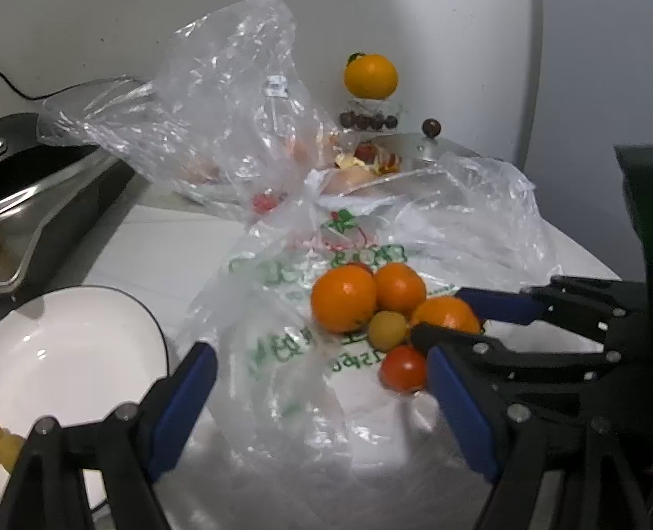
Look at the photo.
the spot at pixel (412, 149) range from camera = 40.0 cm
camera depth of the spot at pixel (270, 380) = 17.0 cm
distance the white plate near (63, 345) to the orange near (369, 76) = 55.8 cm
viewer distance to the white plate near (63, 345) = 16.3 cm
